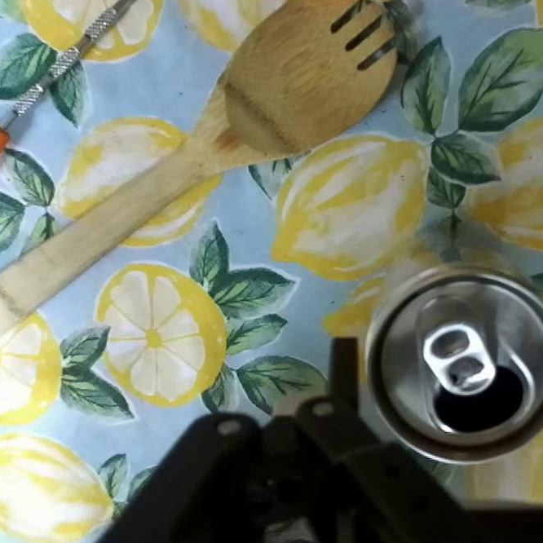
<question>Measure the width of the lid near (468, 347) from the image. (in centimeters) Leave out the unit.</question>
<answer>5.4</answer>
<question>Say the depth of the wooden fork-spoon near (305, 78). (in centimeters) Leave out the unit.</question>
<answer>28.9</answer>
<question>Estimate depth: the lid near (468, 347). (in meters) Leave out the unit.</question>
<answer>0.156</answer>
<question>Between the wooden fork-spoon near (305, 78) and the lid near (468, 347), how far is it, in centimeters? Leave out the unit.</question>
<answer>18.7</answer>
